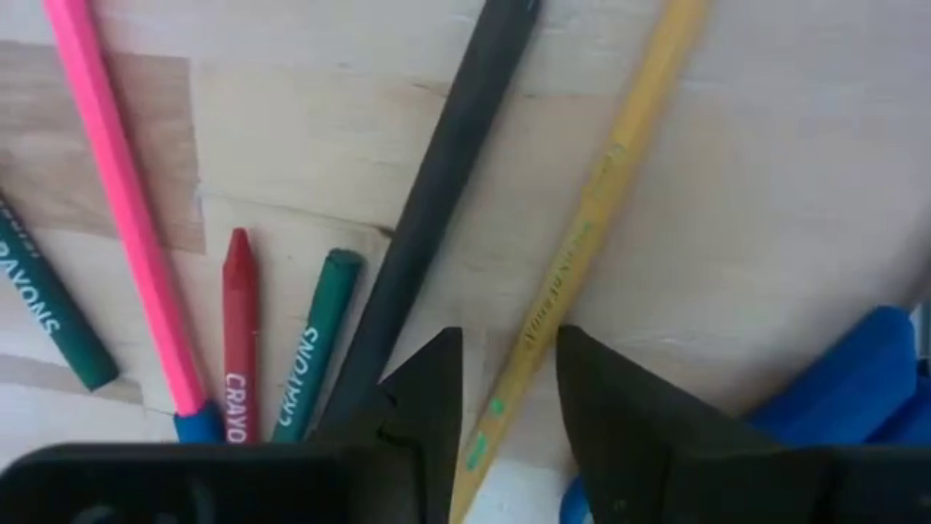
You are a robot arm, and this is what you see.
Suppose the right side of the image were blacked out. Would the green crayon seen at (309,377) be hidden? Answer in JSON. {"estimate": "no"}
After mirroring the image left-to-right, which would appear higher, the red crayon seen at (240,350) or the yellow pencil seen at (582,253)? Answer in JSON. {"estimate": "the yellow pencil"}
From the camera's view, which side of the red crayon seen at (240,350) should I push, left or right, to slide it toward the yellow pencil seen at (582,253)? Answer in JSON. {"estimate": "left"}
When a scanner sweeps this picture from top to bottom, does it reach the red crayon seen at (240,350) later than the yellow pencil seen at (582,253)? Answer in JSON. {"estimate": "yes"}
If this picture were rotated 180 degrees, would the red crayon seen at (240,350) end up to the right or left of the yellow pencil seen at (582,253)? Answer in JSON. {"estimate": "right"}
